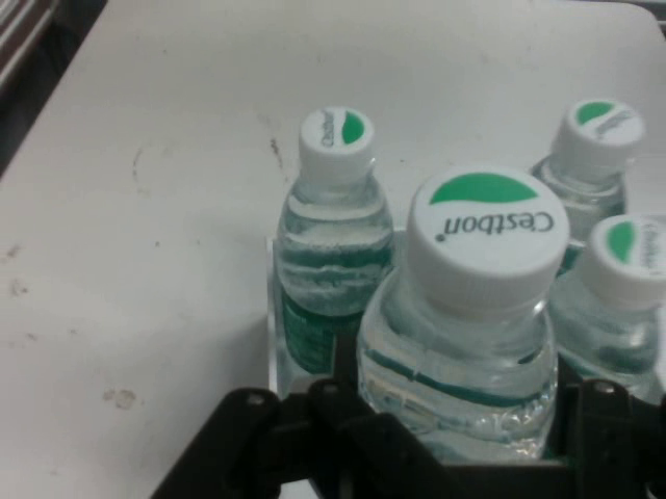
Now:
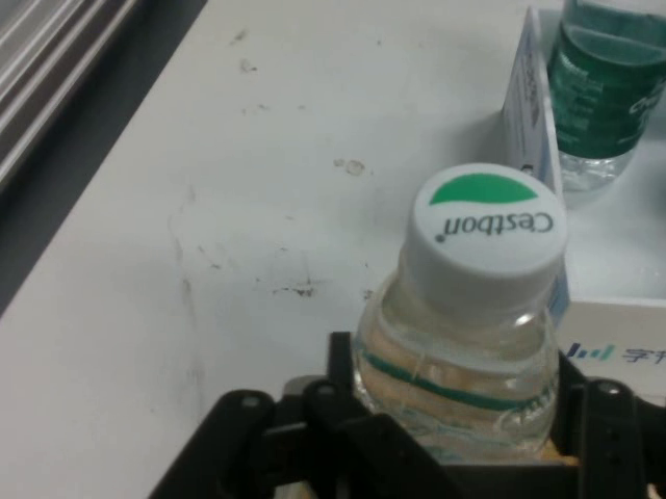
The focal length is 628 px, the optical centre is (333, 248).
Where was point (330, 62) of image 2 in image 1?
[106, 273]
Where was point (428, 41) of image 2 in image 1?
[206, 237]
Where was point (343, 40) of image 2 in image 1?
[121, 244]
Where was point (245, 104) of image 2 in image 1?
[11, 336]
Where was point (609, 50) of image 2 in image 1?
[317, 304]
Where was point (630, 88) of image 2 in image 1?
[347, 330]
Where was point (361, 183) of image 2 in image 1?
[130, 417]
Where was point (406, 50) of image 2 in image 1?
[184, 250]
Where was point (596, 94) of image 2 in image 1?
[320, 335]
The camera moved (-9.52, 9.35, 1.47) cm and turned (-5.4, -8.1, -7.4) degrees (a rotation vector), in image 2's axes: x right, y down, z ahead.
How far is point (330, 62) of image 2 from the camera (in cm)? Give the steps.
Match in image 1: (106, 273)
Lens distortion: small
With the camera's turn undone = (106, 273) rotated by (5.4, 8.1, 7.4) degrees = (204, 191)
Parallax in y = 191 − 62 = 129 px
Pixels from centre = 191 − 248 = -57 px
Depth = (focal length × move down − pixels from centre × move ahead) ÷ parallax = (628 × 9.35 − (-57) × 1.47) ÷ 129 = (5871.8 − (-83.79)) ÷ 129 = 5955.59 ÷ 129 = 46.2 cm
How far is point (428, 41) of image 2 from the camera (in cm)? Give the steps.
Match in image 1: (206, 237)
Lens distortion: small
With the camera's turn undone = (206, 237) rotated by (5.4, 8.1, 7.4) degrees = (302, 168)
Parallax in y = 168 − 41 = 127 px
Pixels from centre = 168 − 248 = -80 px
Depth = (focal length × move down − pixels from centre × move ahead) ÷ parallax = (628 × 9.35 − (-80) × 1.47) ÷ 127 = (5871.8 − (-117.6)) ÷ 127 = 5989.4 ÷ 127 = 47.2 cm
